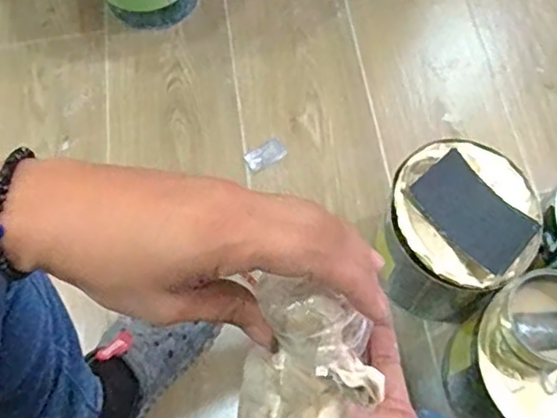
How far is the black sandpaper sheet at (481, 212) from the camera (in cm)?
62.0
